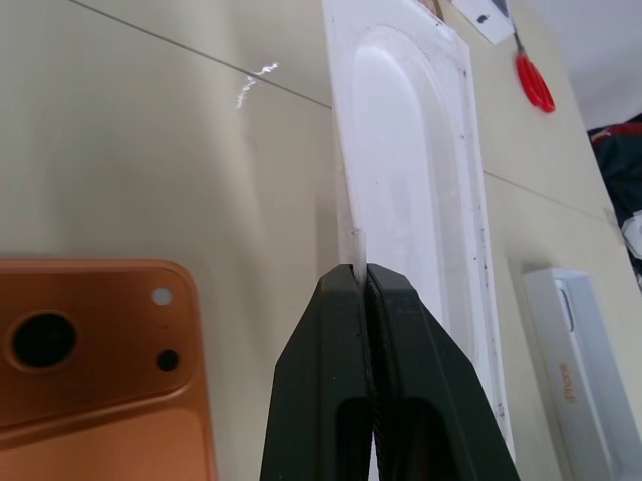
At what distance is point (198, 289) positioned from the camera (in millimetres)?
158

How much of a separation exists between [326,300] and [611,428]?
409mm

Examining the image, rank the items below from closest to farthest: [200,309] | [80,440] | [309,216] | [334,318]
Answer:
[334,318] → [80,440] → [200,309] → [309,216]

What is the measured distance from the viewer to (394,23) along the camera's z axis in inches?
6.36

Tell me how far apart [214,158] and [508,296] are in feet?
0.859

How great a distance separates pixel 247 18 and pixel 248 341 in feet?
0.581

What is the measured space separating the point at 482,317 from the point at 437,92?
0.105 metres

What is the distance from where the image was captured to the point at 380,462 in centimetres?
6.7

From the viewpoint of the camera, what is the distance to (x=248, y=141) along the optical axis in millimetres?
196

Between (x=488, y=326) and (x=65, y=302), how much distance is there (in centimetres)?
17.0

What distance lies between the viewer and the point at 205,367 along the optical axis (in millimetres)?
140

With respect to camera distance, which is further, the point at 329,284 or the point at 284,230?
the point at 284,230

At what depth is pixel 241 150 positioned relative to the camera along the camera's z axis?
19.1 cm

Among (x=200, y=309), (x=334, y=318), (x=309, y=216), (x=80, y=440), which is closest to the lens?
(x=334, y=318)

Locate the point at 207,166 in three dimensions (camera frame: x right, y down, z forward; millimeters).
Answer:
(-51, -34, 177)

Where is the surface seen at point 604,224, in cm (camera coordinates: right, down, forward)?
(42.7, -2.6, 58.8)

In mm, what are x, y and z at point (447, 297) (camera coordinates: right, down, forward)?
(54, 23, 167)

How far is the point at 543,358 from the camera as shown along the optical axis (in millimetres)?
332

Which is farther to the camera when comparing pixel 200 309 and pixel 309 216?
pixel 309 216

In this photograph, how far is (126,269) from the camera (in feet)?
0.421

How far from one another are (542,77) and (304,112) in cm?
52.8

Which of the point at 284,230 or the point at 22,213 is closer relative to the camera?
the point at 22,213

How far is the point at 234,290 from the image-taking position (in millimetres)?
168
